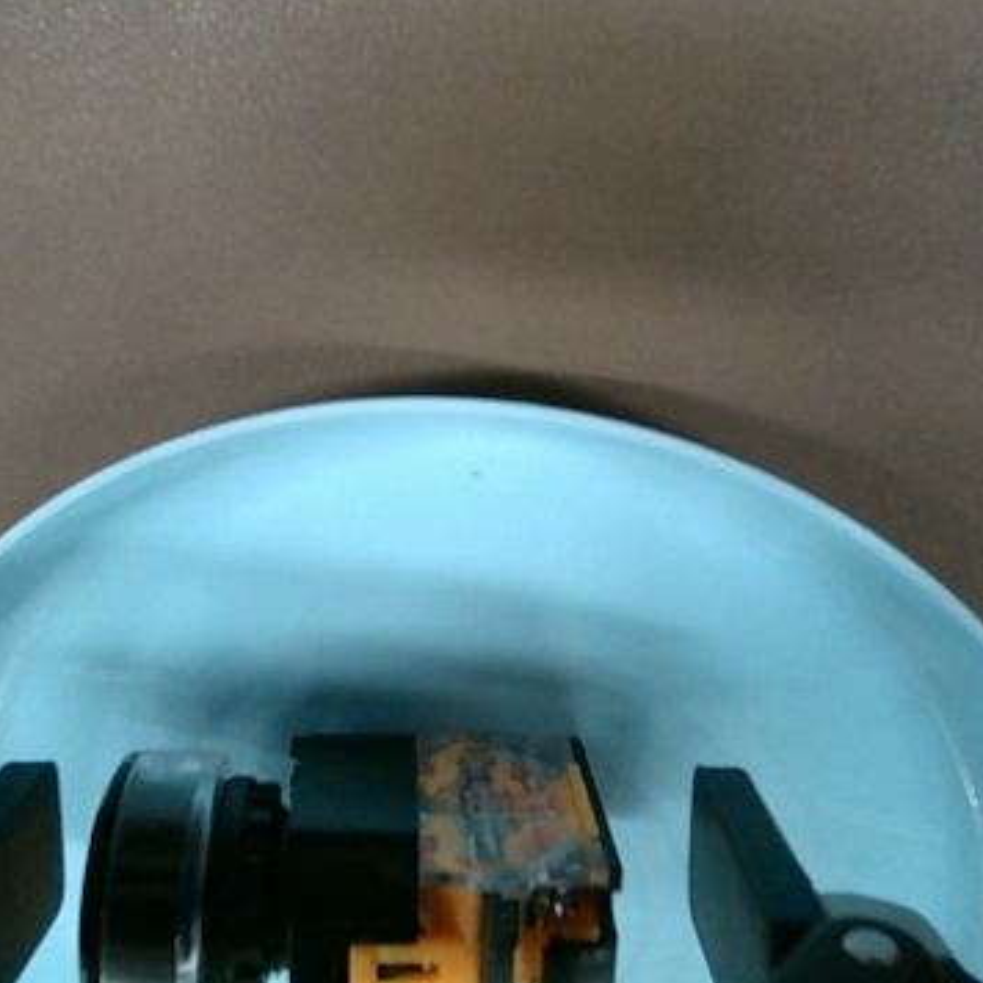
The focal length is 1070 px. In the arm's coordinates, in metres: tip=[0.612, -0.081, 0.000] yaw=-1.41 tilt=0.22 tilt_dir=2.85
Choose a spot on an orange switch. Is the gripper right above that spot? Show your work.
Orange switch: pixel (445, 879)
Going straight down, the gripper lands at: (375, 825)
Error right in the image ≈ 0.014 m
Error up in the image ≈ 0.016 m, ignoring height (the point only appears below the landing spot because of the viewpoint)
Image right, in the arm's axes = (cos(yaw), sin(yaw)) = (cos(-1.41), sin(-1.41)) = (0.160, -0.987)
Image up, in the arm's axes = (-sin(yaw), cos(yaw)) = (0.987, 0.160)
Move = error right × image right + error up × image up = 0.014 × (0.160, -0.987) + 0.016 × (0.987, 0.160) = (0.018, -0.011) m
New position = tip + move = (0.612, -0.081) + (0.018, -0.011) = (0.630, -0.092) m
Length of the move = √(0.018² + (-0.011)²) = 0.021 m
Lined up (within 0.02 m)? 0.021 ≥ 0.02, so no
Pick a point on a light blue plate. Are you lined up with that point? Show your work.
Light blue plate: pixel (462, 520)
Going straight down, the gripper lands at: (375, 825)
Error right in the image ≈ 0.015 m
Error up in the image ≈ 0.052 m
Image right, in the arm's axes = (cos(yaw), sin(yaw)) = (cos(-1.41), sin(-1.41)) = (0.160, -0.987)
Image up, in the arm's axes = (-sin(yaw), cos(yaw)) = (0.987, 0.160)
Move = error right × image right + error up × image up = 0.015 × (0.160, -0.987) + 0.052 × (0.987, 0.160) = (0.054, -0.006) m
New position = tip + move = (0.612, -0.081) + (0.054, -0.006) = (0.666, -0.087) m
Length of the move = √(0.054² + (-0.006)²) = 0.054 m
Lined up (within 0.02 m)? 0.054 ≥ 0.02, so no
